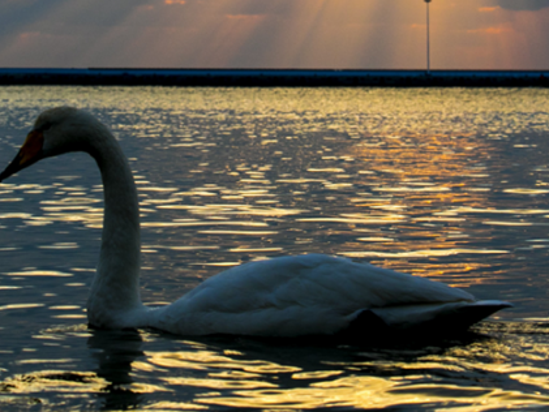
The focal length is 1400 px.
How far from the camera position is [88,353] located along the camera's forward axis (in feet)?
33.6

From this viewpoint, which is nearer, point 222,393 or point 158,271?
point 222,393

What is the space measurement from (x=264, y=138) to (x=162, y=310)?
35.7 metres

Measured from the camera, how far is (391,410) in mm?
8520

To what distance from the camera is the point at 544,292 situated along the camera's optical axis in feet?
44.2

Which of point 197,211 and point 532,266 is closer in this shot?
point 532,266

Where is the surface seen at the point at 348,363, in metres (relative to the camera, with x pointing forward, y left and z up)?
(10.04, -0.52, -1.11)

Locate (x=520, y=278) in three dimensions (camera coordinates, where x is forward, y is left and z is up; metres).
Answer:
(14.45, -2.45, -0.72)

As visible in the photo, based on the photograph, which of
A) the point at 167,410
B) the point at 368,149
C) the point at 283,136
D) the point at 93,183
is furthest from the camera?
the point at 283,136

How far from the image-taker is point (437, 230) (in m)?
18.8

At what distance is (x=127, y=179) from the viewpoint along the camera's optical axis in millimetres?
11482

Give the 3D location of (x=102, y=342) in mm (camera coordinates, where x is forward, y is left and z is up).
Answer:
(10729, 1317, -1047)

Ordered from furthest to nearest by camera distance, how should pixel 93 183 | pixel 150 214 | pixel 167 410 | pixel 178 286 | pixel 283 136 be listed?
pixel 283 136
pixel 93 183
pixel 150 214
pixel 178 286
pixel 167 410

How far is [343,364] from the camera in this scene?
9988 mm

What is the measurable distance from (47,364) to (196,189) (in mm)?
15399

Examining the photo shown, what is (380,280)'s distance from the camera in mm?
10625

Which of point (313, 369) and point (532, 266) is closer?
point (313, 369)

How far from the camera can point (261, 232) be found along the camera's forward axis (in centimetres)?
1828

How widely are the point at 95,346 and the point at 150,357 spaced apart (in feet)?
2.00

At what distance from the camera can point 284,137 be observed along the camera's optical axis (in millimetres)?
48109

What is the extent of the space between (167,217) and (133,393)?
11403 mm

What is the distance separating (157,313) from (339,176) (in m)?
17.8

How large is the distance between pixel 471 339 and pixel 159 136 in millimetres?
38170
